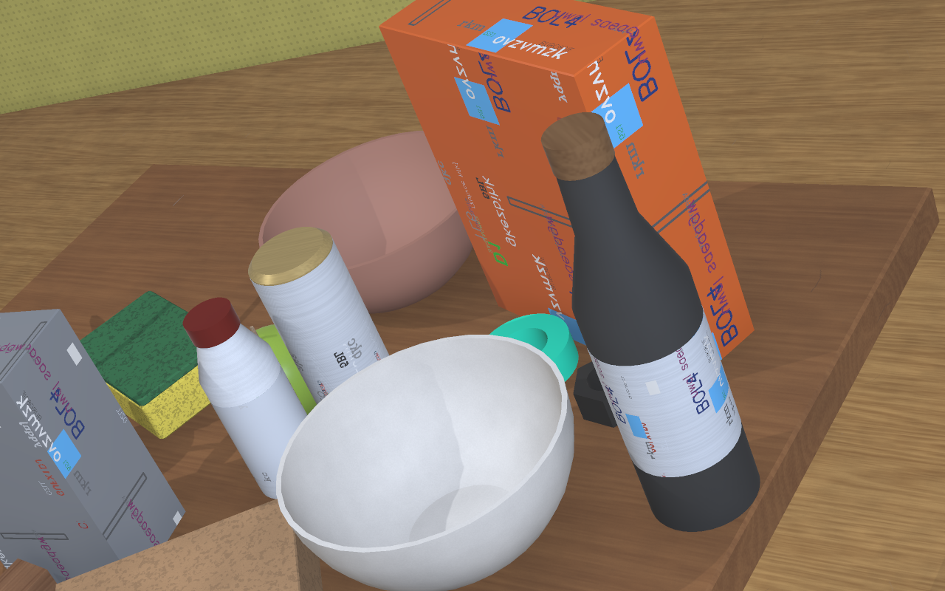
Input: how much behind point (648, 299) is the bottle at (244, 388)
A. 6.8 inches
B. 20.9 inches
C. 11.9 inches
D. 3.9 inches
Output: A
Input: Which is the more distant of the bowl at (432, 464) and point (853, 79)?
A. the bowl at (432, 464)
B. point (853, 79)
Output: B
Input: How far from the camera would you say the box at (500, 117) is?
A. 16.3 inches
B. 7.5 inches
C. 3.5 inches
D. 35.3 inches
Output: D
Input: Which one is less deep in the scene, point (258, 484) or point (882, 70)?
A. point (882, 70)
B. point (258, 484)
Output: B
Input: Distance of point (579, 107) from the lens?
A. 16.1 inches
B. 32.5 inches
C. 65.4 inches
D. 8.0 inches
Output: B
